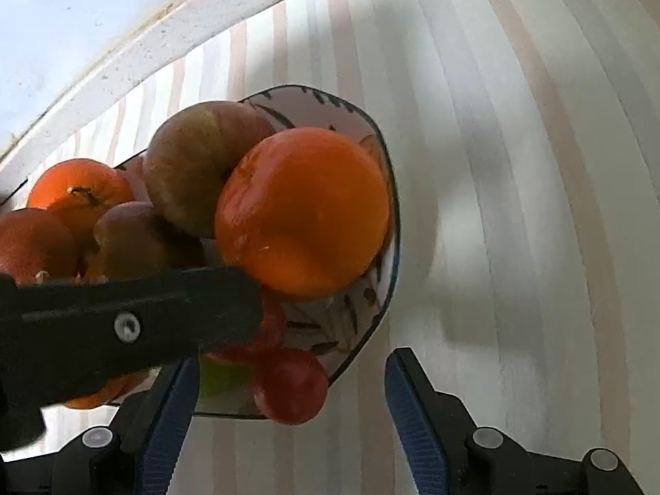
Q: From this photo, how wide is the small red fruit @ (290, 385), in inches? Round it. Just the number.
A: 1
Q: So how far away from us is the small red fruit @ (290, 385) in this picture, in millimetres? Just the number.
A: 128
